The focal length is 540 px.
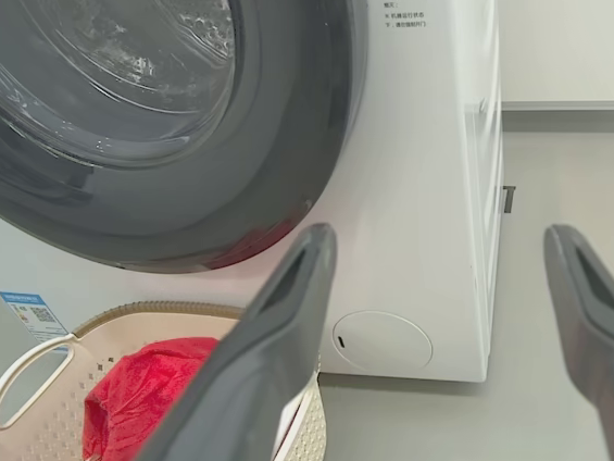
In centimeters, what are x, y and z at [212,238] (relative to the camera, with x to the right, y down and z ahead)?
(-8.0, 0.7, 49.1)

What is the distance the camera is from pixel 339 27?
1.165 ft

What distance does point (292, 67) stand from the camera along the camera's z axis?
38.2 centimetres

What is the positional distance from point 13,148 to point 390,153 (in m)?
0.361

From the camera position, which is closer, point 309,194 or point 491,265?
point 309,194

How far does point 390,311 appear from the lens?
53.8cm

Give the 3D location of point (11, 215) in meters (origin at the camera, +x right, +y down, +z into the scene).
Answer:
(-0.279, -0.014, 0.572)

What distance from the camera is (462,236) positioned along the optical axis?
1.499 ft

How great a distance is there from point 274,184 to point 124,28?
20.4cm

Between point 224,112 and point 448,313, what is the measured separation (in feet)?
0.920

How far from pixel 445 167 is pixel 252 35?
0.175 m

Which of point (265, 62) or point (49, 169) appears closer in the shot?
point (265, 62)

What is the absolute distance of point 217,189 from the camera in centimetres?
46.8

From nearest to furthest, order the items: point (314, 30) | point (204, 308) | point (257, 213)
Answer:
point (314, 30)
point (257, 213)
point (204, 308)

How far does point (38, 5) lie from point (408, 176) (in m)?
0.369

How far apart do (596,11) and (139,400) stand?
89.8cm

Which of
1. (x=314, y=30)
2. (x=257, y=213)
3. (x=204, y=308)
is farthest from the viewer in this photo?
(x=204, y=308)

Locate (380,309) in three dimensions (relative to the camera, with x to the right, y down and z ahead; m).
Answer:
(0.075, 0.081, 0.540)

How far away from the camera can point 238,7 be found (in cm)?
38.0

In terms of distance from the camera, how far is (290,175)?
42.5 centimetres

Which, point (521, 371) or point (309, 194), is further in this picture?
point (521, 371)

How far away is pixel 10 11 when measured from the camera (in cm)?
54.8

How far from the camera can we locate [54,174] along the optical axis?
0.553 meters
